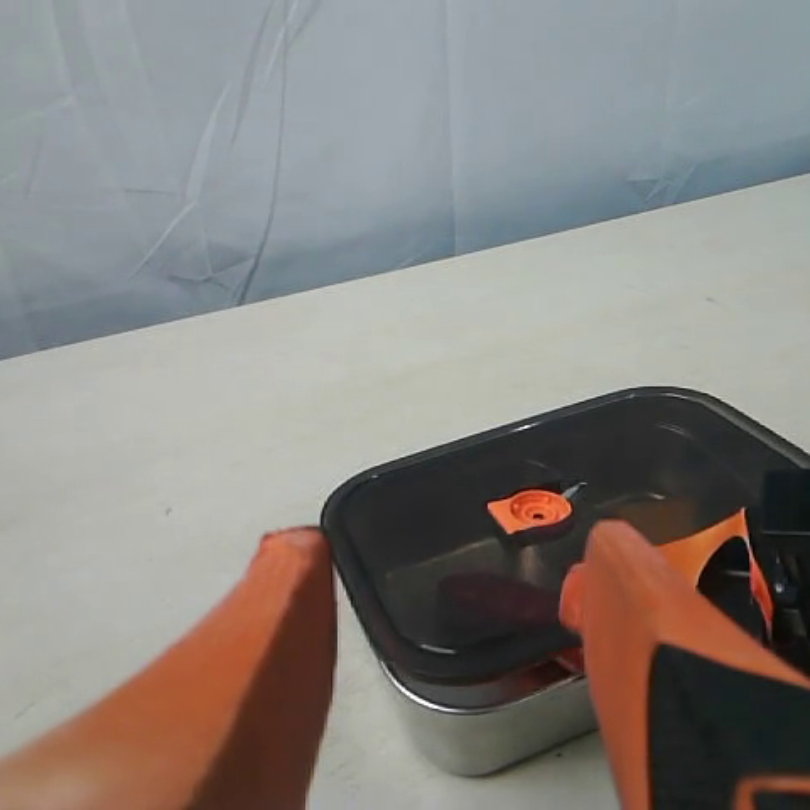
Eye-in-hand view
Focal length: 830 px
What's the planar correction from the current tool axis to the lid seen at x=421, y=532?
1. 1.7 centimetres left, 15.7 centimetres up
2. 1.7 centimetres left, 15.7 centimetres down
2
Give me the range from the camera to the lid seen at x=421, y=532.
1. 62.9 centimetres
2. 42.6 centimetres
2
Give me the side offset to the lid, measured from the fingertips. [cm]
1.7 centimetres left
